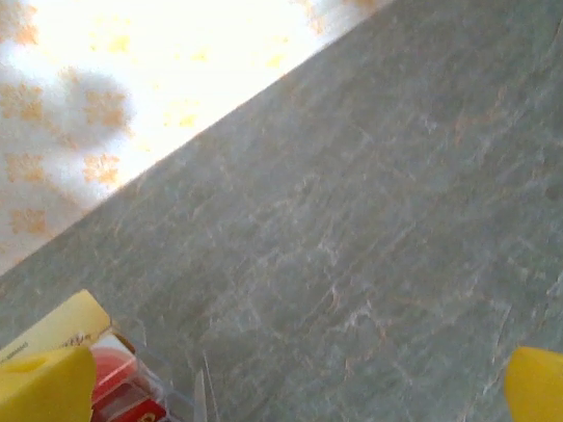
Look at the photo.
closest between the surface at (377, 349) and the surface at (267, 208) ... the surface at (377, 349)
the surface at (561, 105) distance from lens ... 0.294 metres
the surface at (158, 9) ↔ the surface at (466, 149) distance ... 0.378 metres
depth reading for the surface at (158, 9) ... 0.475 metres
